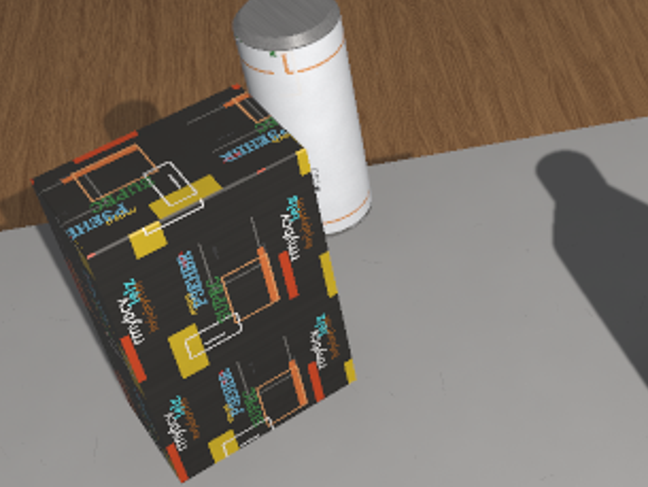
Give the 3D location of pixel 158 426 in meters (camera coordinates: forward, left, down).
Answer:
(0.523, 0.071, 0.079)

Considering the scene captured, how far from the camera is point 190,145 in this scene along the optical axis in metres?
0.490

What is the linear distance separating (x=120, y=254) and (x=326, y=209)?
19.6cm

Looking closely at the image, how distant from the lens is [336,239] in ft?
2.146

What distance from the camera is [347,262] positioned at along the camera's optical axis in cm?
64.0

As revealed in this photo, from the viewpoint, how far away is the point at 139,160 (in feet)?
1.601

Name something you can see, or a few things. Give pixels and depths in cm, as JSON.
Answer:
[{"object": "box", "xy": [205, 275], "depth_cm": 48.8}, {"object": "can", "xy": [309, 92], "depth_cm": 58.3}]

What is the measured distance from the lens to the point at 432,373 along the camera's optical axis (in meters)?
0.576

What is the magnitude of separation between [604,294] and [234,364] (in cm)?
19.6

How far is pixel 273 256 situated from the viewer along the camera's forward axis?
1.647 feet

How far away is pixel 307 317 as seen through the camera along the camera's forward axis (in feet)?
1.756

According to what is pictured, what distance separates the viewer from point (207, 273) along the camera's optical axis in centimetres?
48.8

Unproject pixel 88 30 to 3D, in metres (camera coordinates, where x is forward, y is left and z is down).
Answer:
(2.465, 0.478, -0.434)
